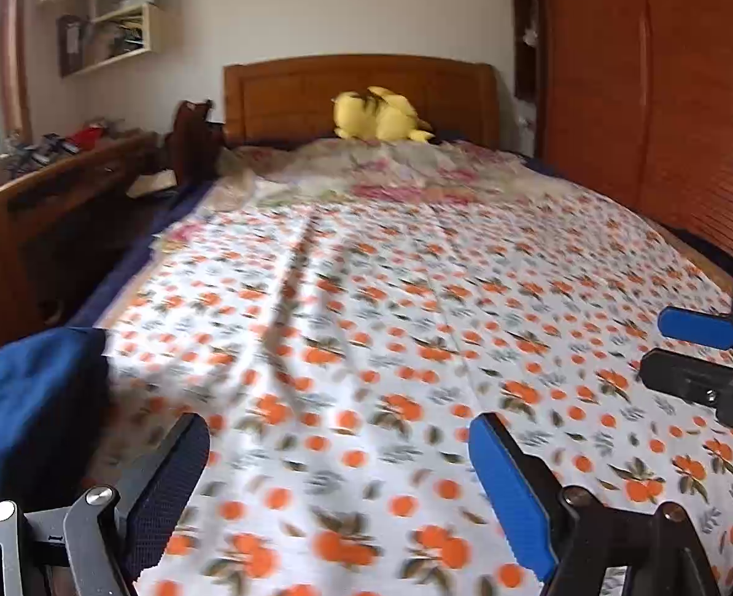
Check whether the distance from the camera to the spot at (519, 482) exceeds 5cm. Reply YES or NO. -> YES
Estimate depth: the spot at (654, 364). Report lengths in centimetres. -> 19.0cm
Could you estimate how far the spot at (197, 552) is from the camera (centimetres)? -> 21.0cm
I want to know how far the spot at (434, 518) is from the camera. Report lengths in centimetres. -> 25.0cm
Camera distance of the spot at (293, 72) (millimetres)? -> 1632mm
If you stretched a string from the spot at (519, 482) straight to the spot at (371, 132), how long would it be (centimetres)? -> 171.9cm
